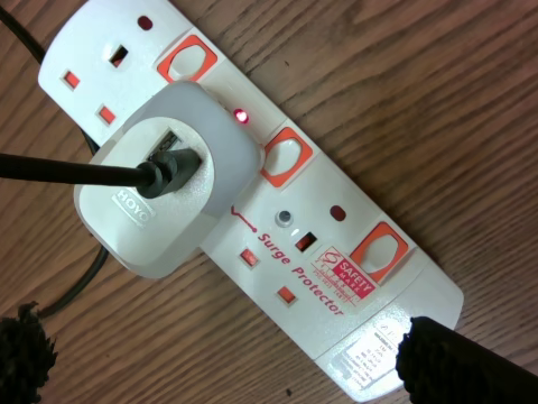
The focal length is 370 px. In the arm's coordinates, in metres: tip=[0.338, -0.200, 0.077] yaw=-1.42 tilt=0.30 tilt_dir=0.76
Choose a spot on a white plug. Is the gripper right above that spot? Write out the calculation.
White plug: at (151, 230)
Where the gripper would land: (257, 259)
Error right in the picture: about -0.031 m
Error up in the picture: about 0.020 m
Picture right, in the arm's axes = (cos(yaw), sin(yaw)) = (cos(-1.42), sin(-1.42)) = (0.150, -0.989)
Picture up, in the arm's axes = (-sin(yaw), cos(yaw)) = (0.989, 0.150)
Move = error right * picture right + error up * picture up = -0.031 * (0.150, -0.989) + 0.020 * (0.989, 0.150) = (0.015, 0.034) m
New position = tip + move = (0.338, -0.200) + (0.015, 0.034) = (0.353, -0.166) m
Distance to move = sqrt(0.015^2 + 0.034^2) = 0.037 m
Lined up (within 0.02 m)? 0.037 >= 0.02, so no
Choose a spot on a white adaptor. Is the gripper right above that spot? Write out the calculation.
White adaptor: at (304, 241)
Where the gripper would land: (257, 259)
Error right in the picture: about 0.020 m
Error up in the picture: about 0.009 m
Picture right, in the arm's axes = (cos(yaw), sin(yaw)) = (cos(-1.42), sin(-1.42)) = (0.150, -0.989)
Picture up, in the arm's axes = (-sin(yaw), cos(yaw)) = (0.989, 0.150)
Move = error right * picture right + error up * picture up = 0.020 * (0.150, -0.989) + 0.009 * (0.989, 0.150) = (0.012, -0.018) m
New position = tip + move = (0.338, -0.200) + (0.012, -0.018) = (0.350, -0.218) m
Distance to move = sqrt(0.012^2 + (-0.018)^2) = 0.022 m
Lined up (within 0.02 m)? 0.022 >= 0.02, so no
